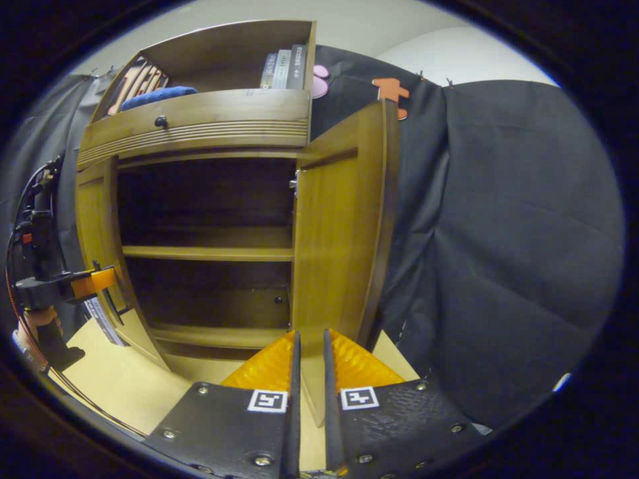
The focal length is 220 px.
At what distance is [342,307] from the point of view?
136 mm

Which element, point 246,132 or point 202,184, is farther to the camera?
point 202,184

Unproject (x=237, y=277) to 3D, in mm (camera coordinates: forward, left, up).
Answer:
(627, 256, -137)

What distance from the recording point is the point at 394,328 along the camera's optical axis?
0.90 meters

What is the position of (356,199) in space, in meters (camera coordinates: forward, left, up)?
(0.116, -0.021, 0.025)

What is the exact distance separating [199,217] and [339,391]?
23.14 inches

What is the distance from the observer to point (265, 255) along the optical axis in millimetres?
333

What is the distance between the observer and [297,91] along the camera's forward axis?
269 millimetres

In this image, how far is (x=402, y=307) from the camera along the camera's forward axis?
34.14 inches

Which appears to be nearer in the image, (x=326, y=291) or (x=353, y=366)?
(x=353, y=366)

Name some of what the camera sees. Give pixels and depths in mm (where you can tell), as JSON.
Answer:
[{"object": "tall brown wooden shoe cabinet", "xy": [200, 133], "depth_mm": 245}, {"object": "floor", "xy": [114, 379]}]

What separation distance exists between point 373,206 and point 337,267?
0.07 metres

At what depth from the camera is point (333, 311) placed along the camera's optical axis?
0.504 feet

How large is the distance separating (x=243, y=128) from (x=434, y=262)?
0.82 metres

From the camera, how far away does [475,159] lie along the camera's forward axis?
1.813ft

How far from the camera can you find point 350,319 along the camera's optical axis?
0.12 meters

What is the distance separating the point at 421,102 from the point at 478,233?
24.55 inches

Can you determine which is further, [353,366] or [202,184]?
[202,184]
